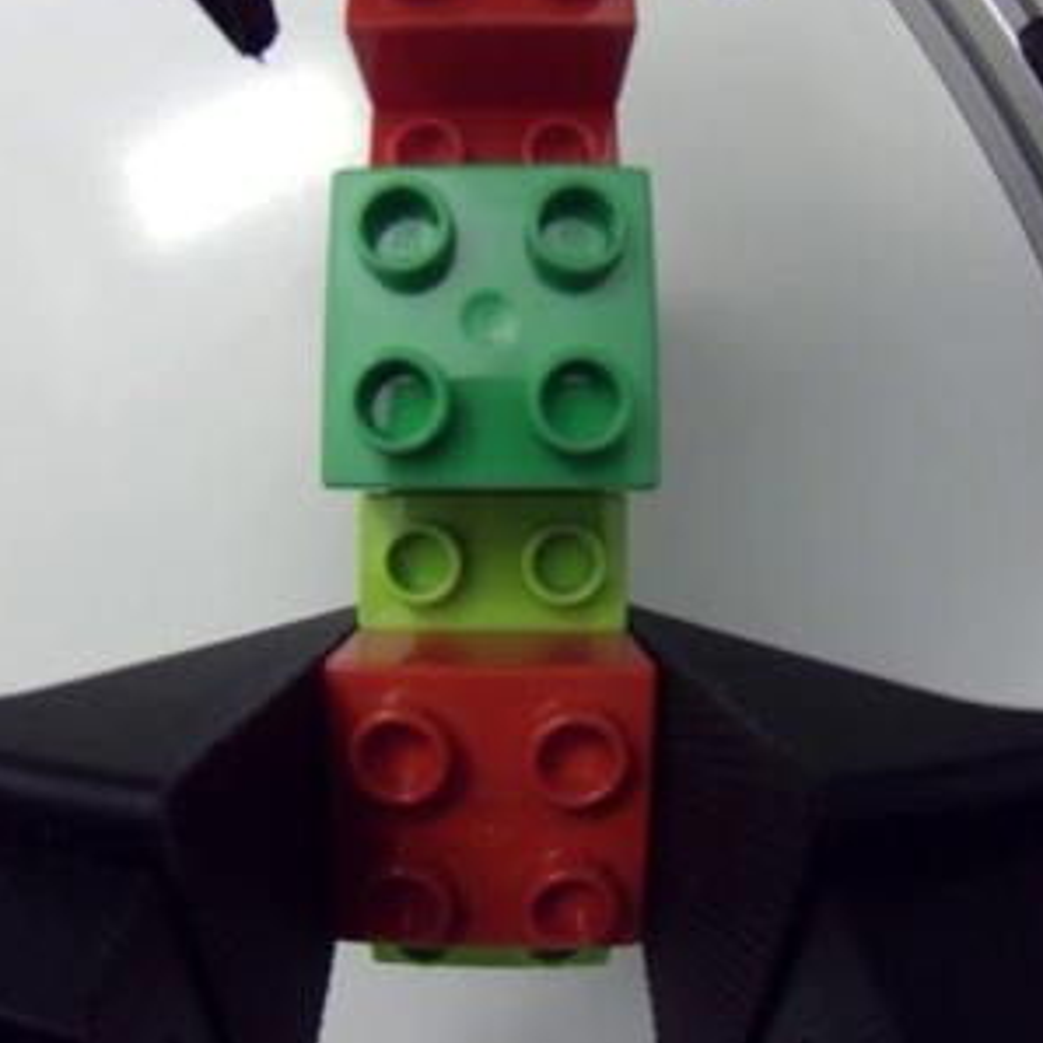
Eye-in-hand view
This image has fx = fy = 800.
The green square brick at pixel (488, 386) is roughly 3.2 centimeters across.
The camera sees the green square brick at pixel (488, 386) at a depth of 7.7 centimeters.
